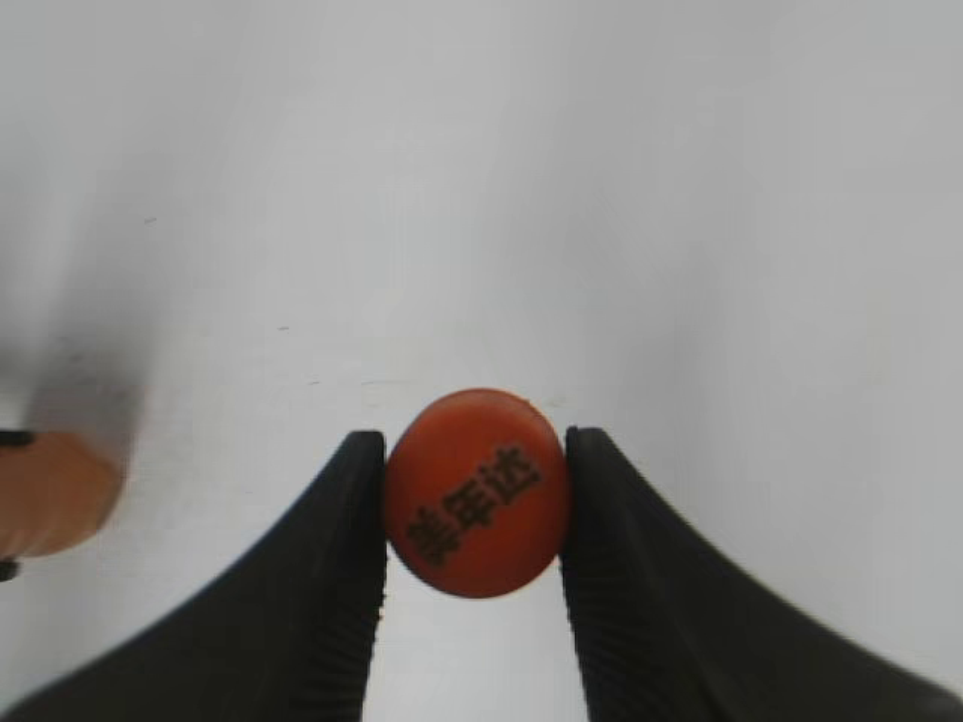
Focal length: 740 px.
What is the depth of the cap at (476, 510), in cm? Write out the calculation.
Actual span ≈ 3.2 cm
Endpoints: (476, 388), (476, 597)
Span in pixels = 597 - 388 = 209 px
Distance from the camera = focal length × actual span / span in pixels = 740 × 3.2 / 209 = 11.3 cm
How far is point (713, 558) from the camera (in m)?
0.082
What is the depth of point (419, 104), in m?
0.394
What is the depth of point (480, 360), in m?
0.381
